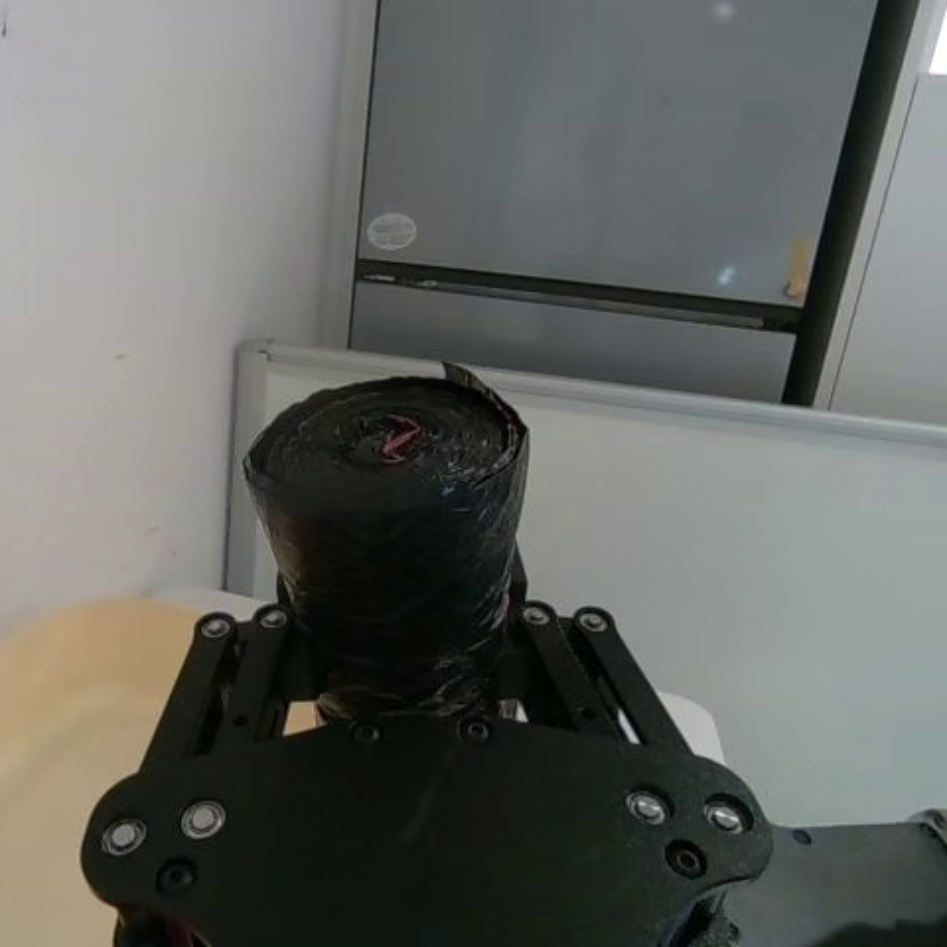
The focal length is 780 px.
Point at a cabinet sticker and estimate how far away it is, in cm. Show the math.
Pixel: (393, 233)
Edges: (365, 232), (417, 232)
Size in the image = 417 − 365 = 52 px
True size ≈ 7.7 cm
Depth = focal length × true size / size in the image = 780 × 7.7 / 52 = 115.5 cm
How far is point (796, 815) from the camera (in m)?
0.895
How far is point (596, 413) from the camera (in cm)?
81.5
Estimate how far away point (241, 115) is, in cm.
76.2
